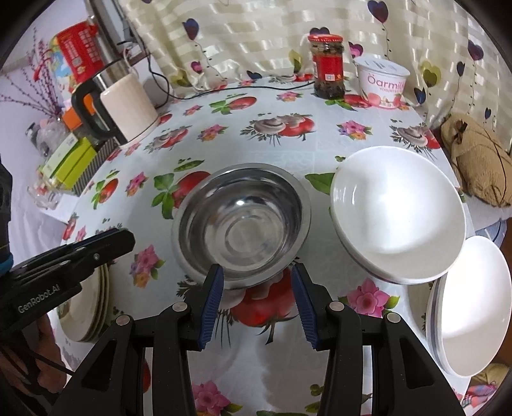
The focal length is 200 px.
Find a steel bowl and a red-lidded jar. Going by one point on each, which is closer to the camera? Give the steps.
Steel bowl: pixel (246, 220), depth ≈ 21.1 cm
Red-lidded jar: pixel (329, 74), depth ≈ 27.1 cm
Compare the depths: 21.1 < 27.1
Closer: steel bowl
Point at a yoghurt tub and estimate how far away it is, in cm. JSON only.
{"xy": [383, 78], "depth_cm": 22.3}
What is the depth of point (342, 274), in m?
0.16
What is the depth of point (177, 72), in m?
0.41
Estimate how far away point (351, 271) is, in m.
0.16
